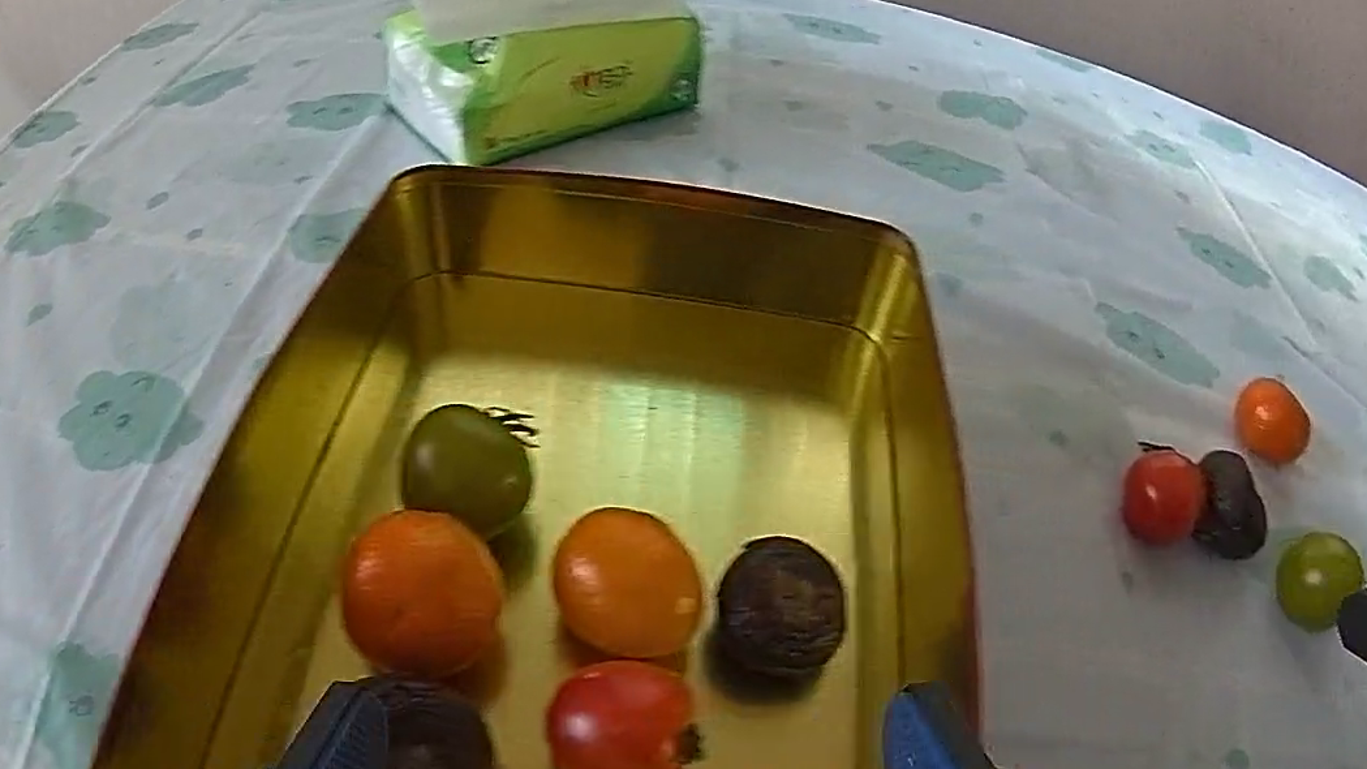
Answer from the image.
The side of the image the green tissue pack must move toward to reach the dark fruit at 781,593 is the right.
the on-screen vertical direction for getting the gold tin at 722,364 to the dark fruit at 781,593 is down
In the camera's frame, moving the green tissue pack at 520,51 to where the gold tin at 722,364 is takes 8 centimetres right, 14 centimetres down and 4 centimetres back.
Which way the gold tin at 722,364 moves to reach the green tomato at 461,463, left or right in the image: left.
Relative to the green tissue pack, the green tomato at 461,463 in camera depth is closer.
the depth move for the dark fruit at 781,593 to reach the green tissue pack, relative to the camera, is farther
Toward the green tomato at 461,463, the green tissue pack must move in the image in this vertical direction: down.
